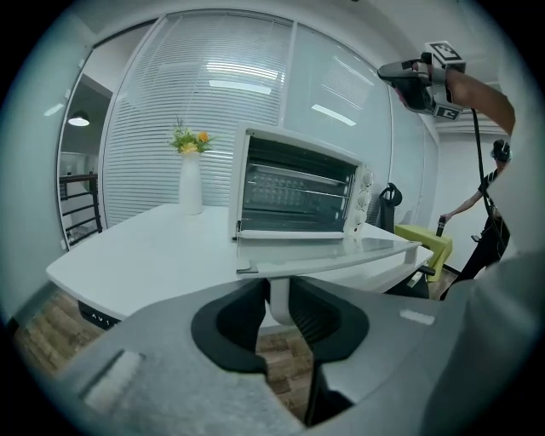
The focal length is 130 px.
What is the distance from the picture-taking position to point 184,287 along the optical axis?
0.146 meters

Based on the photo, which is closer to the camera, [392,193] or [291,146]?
[291,146]

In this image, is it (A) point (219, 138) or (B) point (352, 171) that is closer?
(B) point (352, 171)

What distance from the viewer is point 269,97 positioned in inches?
22.22

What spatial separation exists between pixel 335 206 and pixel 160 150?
0.851m

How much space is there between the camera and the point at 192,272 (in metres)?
0.179

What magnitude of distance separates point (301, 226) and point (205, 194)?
0.526 metres

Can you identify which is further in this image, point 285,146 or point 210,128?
point 210,128

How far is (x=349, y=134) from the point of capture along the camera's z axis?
723mm

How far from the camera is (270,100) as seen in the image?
1.874 feet

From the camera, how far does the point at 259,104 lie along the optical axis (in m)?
0.565

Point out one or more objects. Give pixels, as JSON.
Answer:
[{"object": "oven", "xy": [299, 192]}, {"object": "door", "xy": [331, 253]}]

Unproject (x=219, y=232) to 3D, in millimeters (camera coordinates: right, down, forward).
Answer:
(-154, 44, 346)

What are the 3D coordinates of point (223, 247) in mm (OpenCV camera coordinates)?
(-112, 69, 272)

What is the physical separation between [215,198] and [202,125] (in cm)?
39.2

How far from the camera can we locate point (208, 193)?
624 millimetres

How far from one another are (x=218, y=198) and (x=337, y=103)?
98.5 centimetres

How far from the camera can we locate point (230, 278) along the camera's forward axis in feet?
0.601
